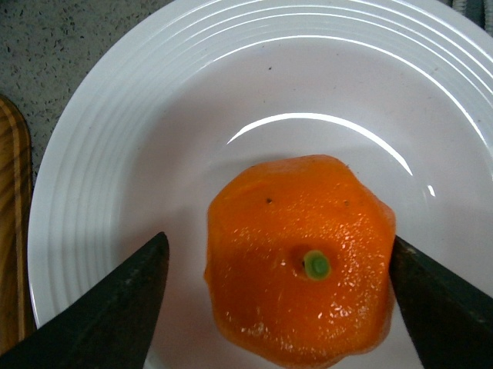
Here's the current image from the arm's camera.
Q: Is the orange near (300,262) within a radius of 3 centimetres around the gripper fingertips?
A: yes
